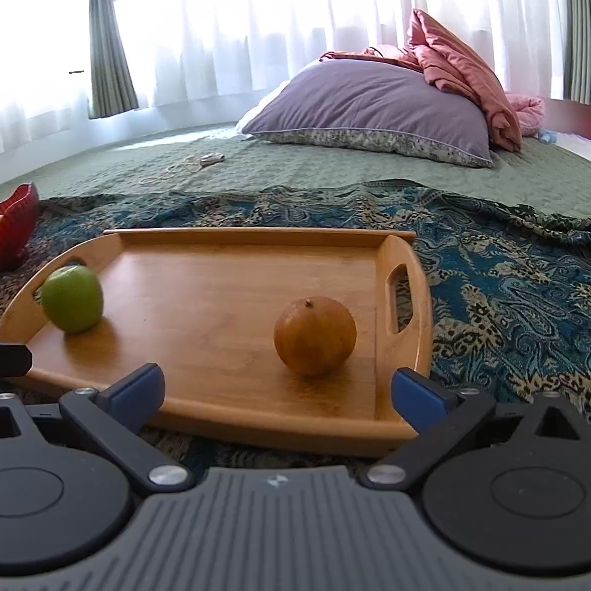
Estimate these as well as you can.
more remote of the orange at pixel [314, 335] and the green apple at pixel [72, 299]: The green apple.
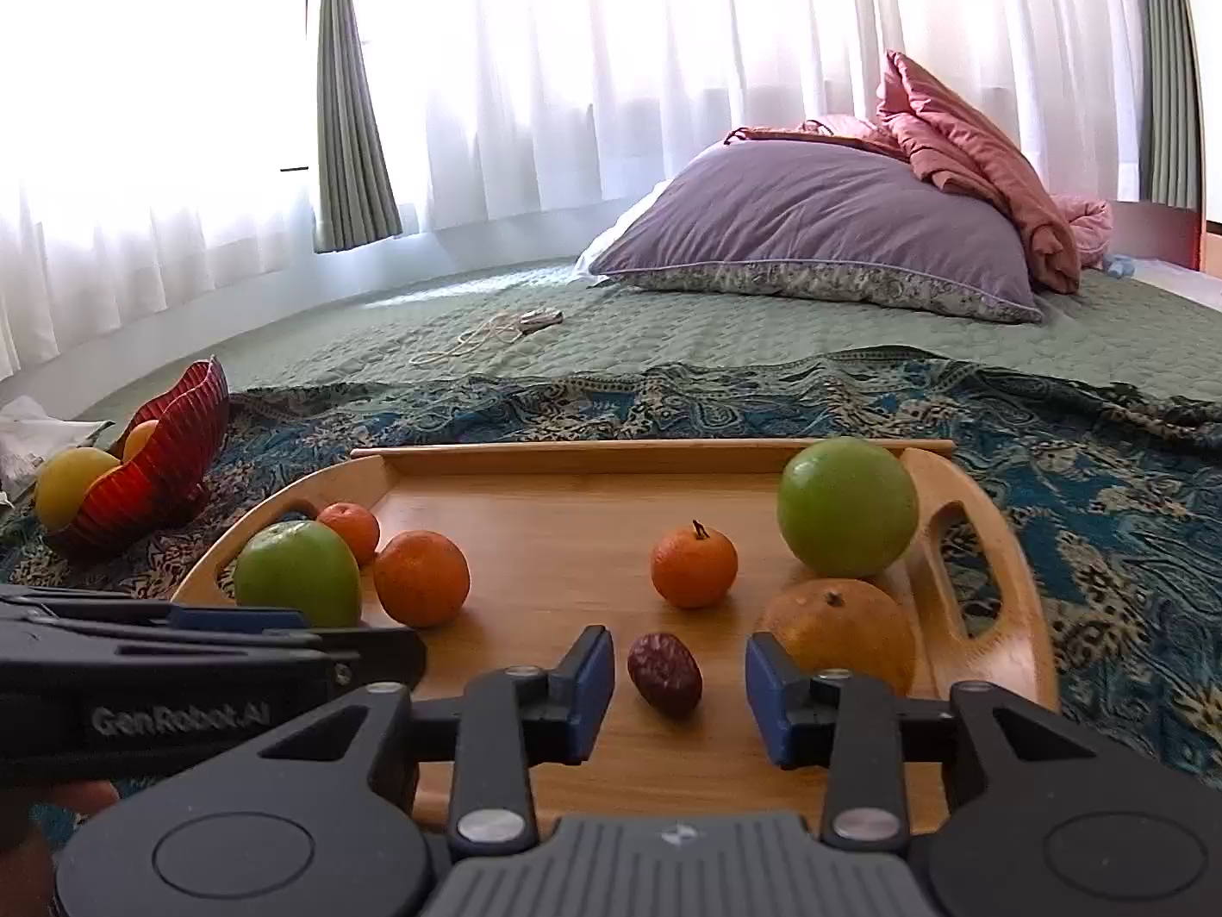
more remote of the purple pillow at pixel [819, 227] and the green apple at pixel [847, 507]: The purple pillow.
